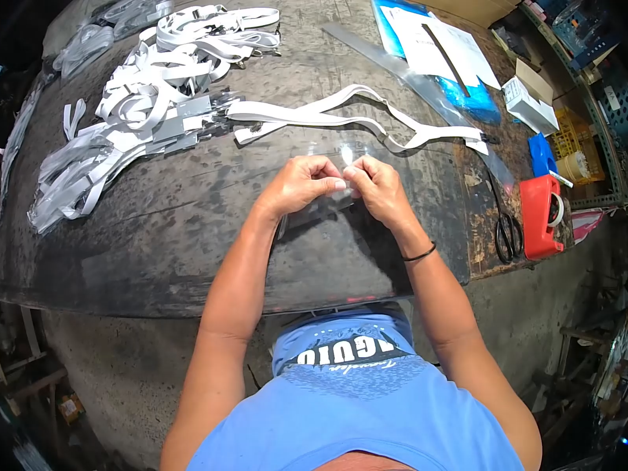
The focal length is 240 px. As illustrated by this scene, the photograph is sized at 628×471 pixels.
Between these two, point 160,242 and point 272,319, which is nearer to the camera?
point 160,242

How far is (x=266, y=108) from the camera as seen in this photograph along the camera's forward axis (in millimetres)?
419

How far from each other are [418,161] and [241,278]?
0.40 meters

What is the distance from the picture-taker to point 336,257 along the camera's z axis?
0.41m

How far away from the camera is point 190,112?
1.264ft

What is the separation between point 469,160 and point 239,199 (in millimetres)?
505

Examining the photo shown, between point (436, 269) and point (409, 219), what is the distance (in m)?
0.09

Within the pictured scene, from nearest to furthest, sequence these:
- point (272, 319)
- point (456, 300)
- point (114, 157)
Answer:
point (456, 300) → point (114, 157) → point (272, 319)

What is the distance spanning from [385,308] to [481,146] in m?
0.45

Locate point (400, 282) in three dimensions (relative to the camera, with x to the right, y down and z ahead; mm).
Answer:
(157, 85, 414)

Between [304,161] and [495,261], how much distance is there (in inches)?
18.31

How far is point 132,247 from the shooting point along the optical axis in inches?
14.86

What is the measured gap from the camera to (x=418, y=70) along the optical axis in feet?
1.49

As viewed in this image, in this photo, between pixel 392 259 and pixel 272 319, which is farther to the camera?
pixel 272 319

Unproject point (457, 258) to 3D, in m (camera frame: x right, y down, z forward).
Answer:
(0.289, 0.045, 0.423)

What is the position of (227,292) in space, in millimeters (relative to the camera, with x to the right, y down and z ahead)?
(-122, 80, 319)

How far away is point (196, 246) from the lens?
392 millimetres

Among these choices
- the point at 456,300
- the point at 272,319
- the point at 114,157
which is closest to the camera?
the point at 456,300

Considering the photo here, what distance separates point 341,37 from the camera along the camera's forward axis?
45.5 centimetres

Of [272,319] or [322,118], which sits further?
[272,319]

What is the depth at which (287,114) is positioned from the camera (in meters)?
0.42

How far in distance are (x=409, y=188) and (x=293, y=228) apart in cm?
23.5

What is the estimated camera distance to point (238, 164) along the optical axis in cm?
41.2
